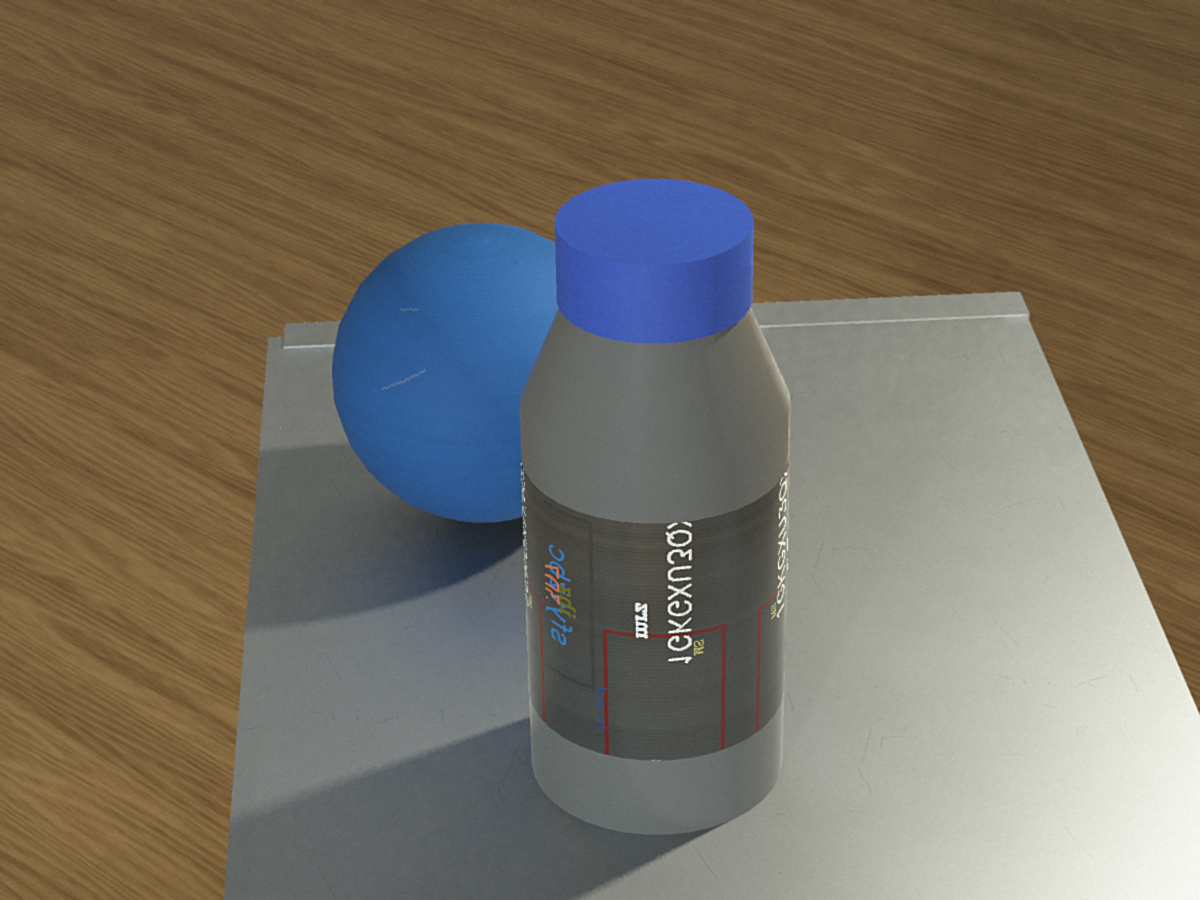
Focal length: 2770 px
Prompt: Depth of the bottle located at column 655, row 516 from the viewer?
Response: Approx. 41.9 cm.

Prompt: Tell me which of the ball located at column 446, row 366 and the spot at column 321, row 181 sits nearer to the lens.
Response: The ball located at column 446, row 366.

Prompt: How much distance separates the camera from the spot at column 798, row 680?
Response: Approx. 48.7 cm.

Prompt: What's the z-distance of the spot at column 550, row 666 from the camera?
Response: Approx. 44.4 cm.

Prompt: Between the spot at column 493, row 447 and the spot at column 879, row 374, which is nearer the lens?
Response: The spot at column 493, row 447.

Prompt: How far does the ball located at column 446, row 366 sit from the bottle located at column 655, row 516?
Response: Approx. 9.1 cm.

